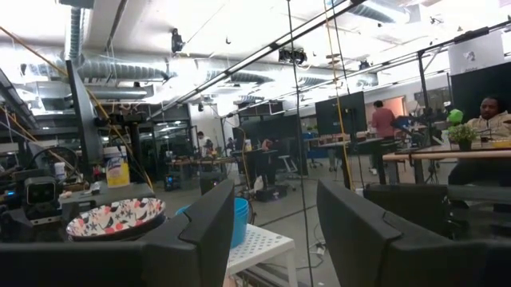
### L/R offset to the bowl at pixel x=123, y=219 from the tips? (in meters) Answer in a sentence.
Compared with the fingertips, the bowl at pixel x=123, y=219 sits off to the side by 0.208 meters to the left.

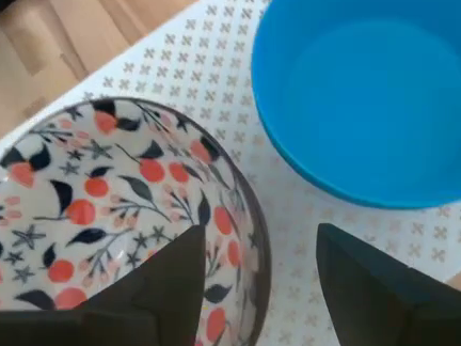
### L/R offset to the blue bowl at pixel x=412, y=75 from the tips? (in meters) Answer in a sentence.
Compared with the fingertips, the blue bowl at pixel x=412, y=75 sits off to the side by 0.074 meters to the right.

